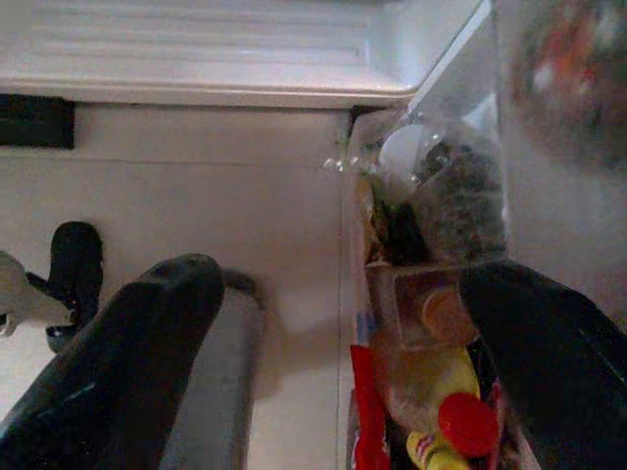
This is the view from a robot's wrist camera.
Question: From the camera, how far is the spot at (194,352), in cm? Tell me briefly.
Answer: The distance from the camera to the spot at (194,352) is 8.5 centimeters.

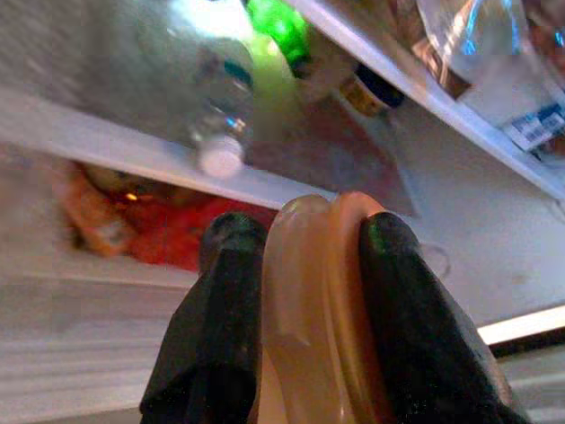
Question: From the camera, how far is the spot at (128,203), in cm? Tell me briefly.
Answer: The distance from the camera to the spot at (128,203) is 41.5 centimeters.

